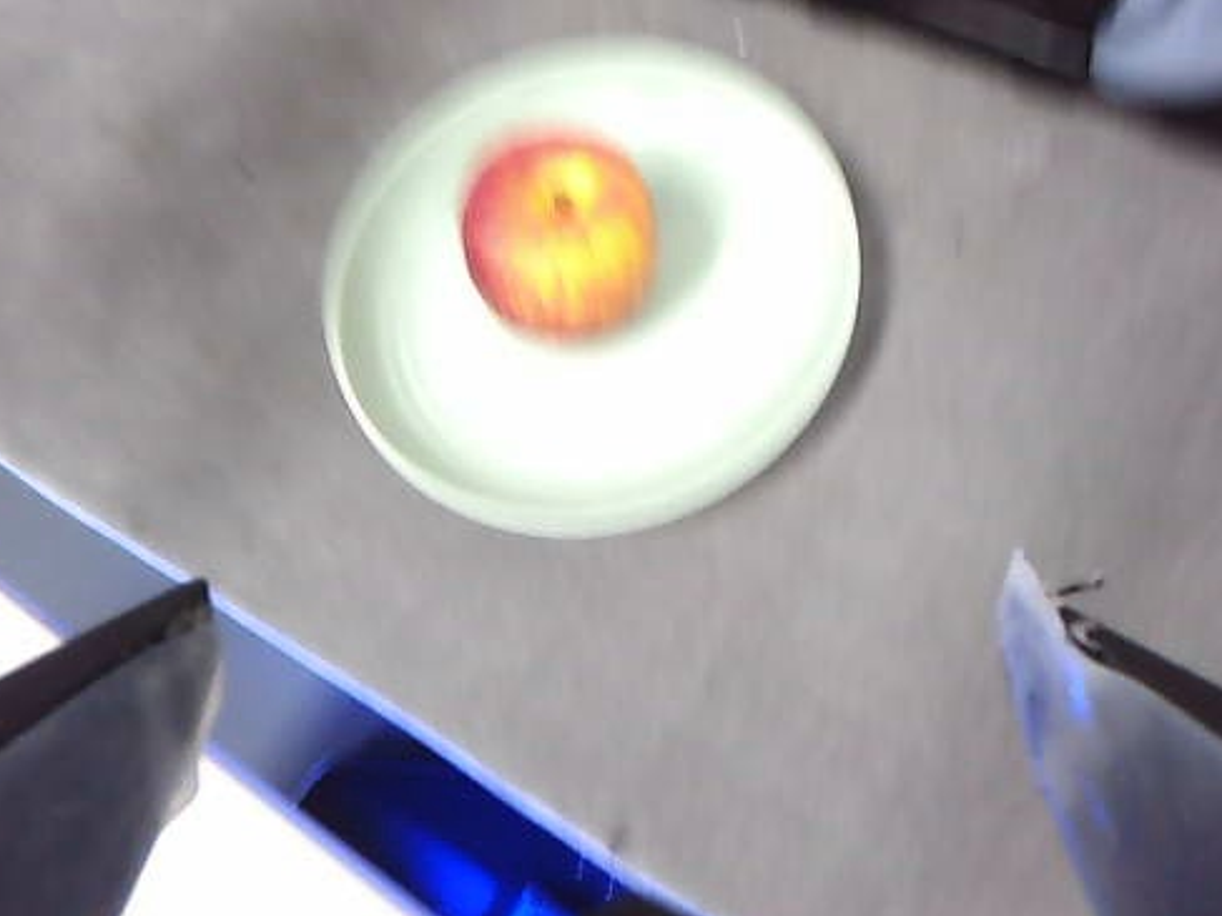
Judging by the image, how wide do you think the apple is, in centimetres? A rough figure will do. Don't use digits.
Seven centimetres.
Depth reading at the apple, in centimetres? A rough figure will do. Don't use digits.
Thirty-eight centimetres.
Straight-line distance, the apple located at (558, 237) to the plate located at (754, 352), in centimetres? A rough figure will do. Don't use digits.
Nine centimetres.
